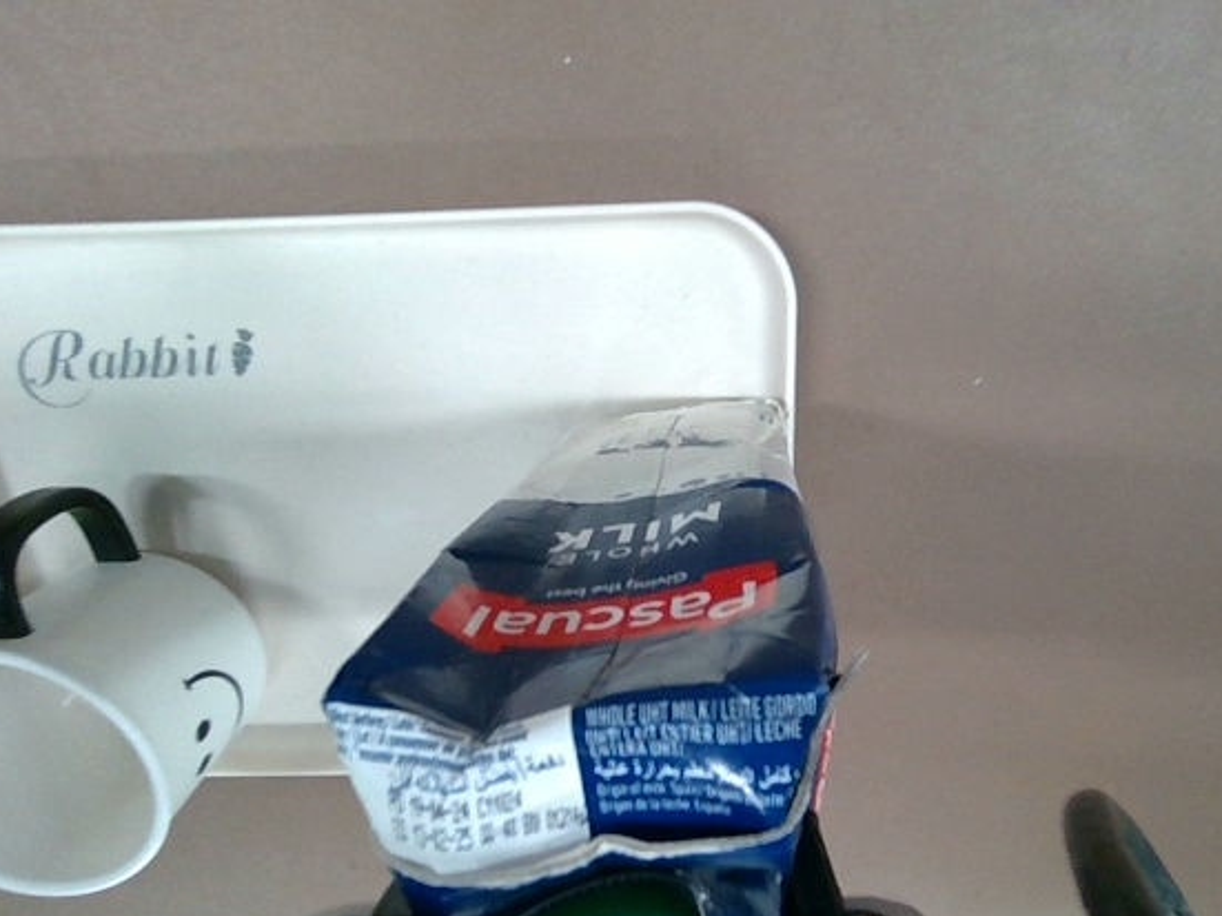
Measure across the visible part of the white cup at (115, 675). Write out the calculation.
Physical size ≈ 12.7 cm
Edges: (115, 511), (115, 883)
Size in the image = 883 − 511 = 372 px
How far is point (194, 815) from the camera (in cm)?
38.3
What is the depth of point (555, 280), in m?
0.290
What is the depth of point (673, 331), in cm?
29.6
